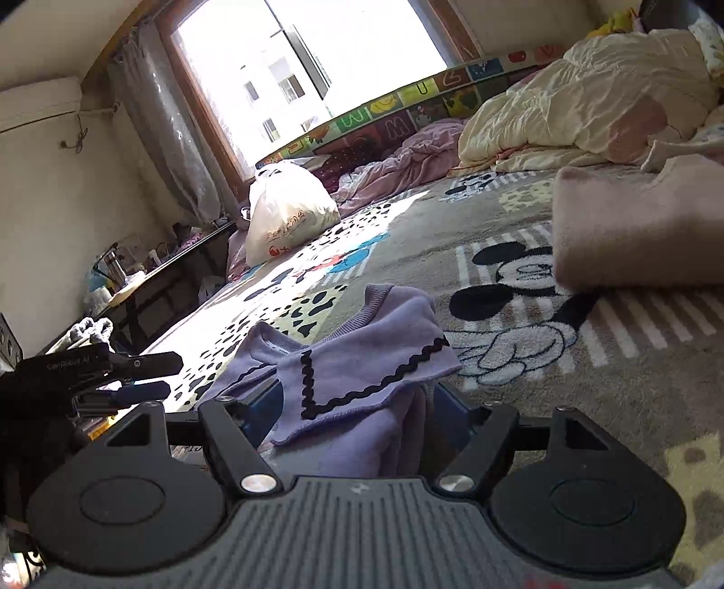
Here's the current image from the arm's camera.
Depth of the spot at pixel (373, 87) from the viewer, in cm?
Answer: The depth is 148.2 centimeters.
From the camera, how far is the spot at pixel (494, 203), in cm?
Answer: The camera is 54.2 centimeters from the spot at pixel (494, 203).
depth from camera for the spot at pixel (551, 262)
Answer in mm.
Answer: Its depth is about 299 millimeters.
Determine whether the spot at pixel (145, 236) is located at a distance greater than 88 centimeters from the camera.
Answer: yes
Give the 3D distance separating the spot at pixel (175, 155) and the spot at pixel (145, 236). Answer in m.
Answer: About 0.666 meters, straight-line.
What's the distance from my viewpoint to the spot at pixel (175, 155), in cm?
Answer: Approximately 170.7 centimeters.
